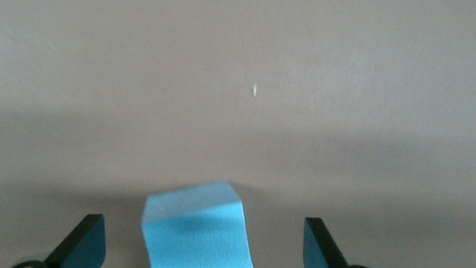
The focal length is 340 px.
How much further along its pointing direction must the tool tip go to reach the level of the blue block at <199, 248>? About 18 mm.
